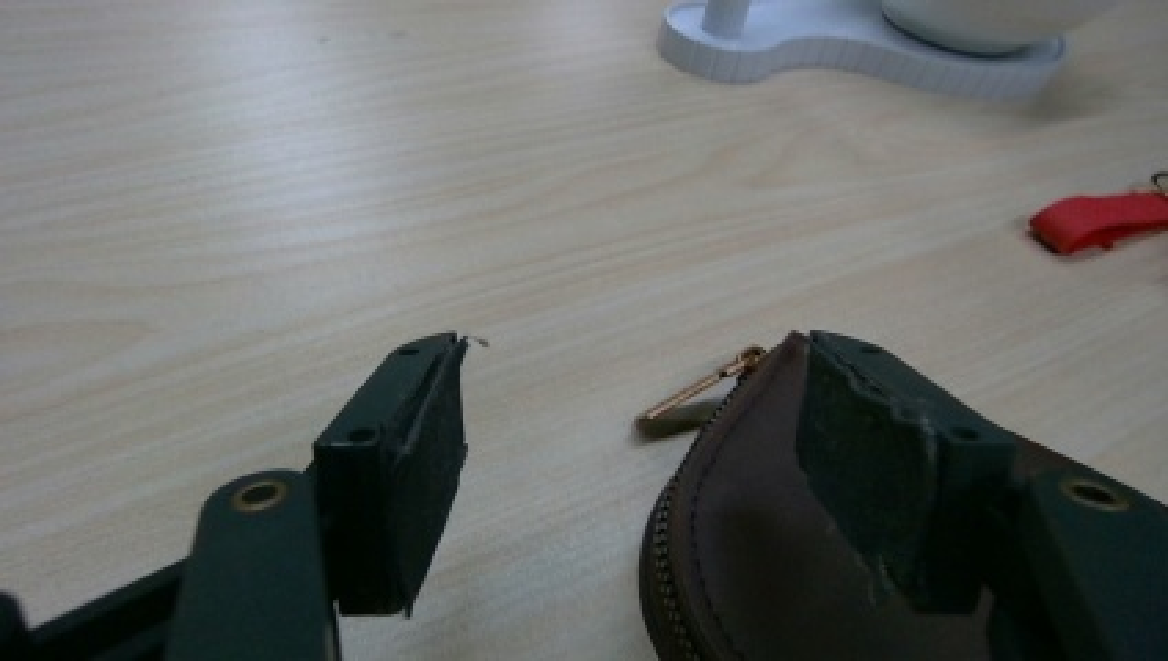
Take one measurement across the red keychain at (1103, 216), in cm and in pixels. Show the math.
True span ≈ 1.8 cm
Edges: (1098, 197), (1111, 242)
Apparent span = √((1111 - 1098)² + (242 - 197)²) = 47 px
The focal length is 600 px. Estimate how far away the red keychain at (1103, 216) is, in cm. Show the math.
Depth = focal length × true span / apparent span = 600 × 1.8 / 47 = 23.0 cm
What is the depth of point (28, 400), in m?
0.13
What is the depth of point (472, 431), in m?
0.14
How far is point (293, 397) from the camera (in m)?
0.14
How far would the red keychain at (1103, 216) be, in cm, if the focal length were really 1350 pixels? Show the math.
Depth = focal length × true span / apparent span = 1350 × 1.8 / 47 = 51.7 cm
